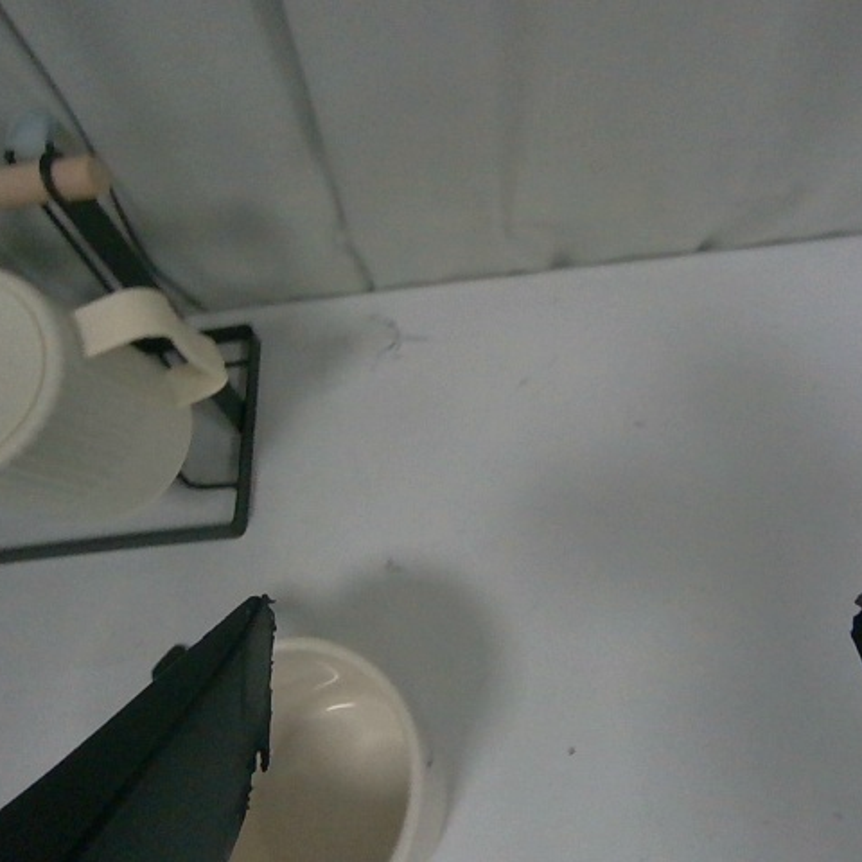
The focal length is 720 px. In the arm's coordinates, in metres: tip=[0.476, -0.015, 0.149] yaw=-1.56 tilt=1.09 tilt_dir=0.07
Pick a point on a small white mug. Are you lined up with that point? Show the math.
Small white mug: at (35, 412)
Spot straight below the gripper: (550, 794)
Offset right in the image: about -0.156 m
Offset up in the image: about 0.091 m
Image right, in the arm's axes = (cos(yaw), sin(yaw)) = (cos(-1.56), sin(-1.56)) = (0.011, -1.000)
Image up, in the arm's axes = (-sin(yaw), cos(yaw)) = (1.000, 0.011)
Move = offset right * image right + offset up * image up = -0.156 * (0.011, -1.000) + 0.091 * (1.000, 0.011) = (0.089, 0.157) m
Target = tip + move = (0.476, -0.015) + (0.089, 0.157) = (0.565, 0.142) m
Distance to move = sqrt(0.089^2 + 0.157^2) = 0.180 m
Lined up (within 0.02 m)? 0.180 >= 0.02, so no
